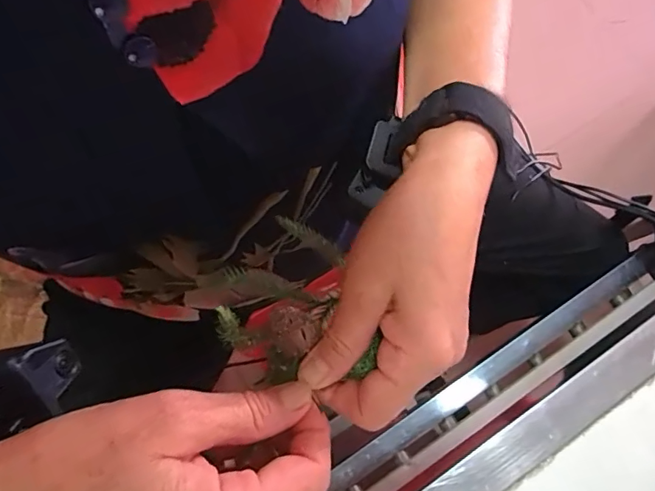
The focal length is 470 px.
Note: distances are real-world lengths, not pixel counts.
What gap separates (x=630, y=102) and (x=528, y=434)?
1.318 meters

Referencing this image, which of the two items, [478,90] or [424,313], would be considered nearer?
[424,313]

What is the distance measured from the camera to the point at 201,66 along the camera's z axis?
0.657ft

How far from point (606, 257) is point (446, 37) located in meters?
0.371

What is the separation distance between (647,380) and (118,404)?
0.290 m

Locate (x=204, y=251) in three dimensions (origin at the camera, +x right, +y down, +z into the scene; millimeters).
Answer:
(-74, 4, 306)

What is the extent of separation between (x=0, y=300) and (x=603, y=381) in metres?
0.664

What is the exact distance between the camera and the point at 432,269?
189mm

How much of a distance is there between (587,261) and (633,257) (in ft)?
0.174

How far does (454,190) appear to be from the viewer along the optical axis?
7.87 inches

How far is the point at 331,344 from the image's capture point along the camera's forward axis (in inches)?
8.58

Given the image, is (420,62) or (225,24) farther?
(420,62)

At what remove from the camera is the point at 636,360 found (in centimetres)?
27.6

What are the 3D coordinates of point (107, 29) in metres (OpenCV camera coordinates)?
(-0.073, -0.074, 0.176)

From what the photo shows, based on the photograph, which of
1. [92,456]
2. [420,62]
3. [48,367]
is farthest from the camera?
[420,62]

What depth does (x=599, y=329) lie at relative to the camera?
488mm

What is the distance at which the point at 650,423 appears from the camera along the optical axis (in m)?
0.266

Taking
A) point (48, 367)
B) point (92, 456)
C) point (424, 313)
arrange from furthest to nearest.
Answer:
1. point (48, 367)
2. point (424, 313)
3. point (92, 456)

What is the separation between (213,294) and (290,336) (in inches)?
6.36

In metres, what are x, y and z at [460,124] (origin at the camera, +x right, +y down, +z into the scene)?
(0.061, -0.055, 0.210)

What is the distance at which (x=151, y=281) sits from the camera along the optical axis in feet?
1.097

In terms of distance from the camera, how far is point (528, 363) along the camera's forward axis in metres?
0.497
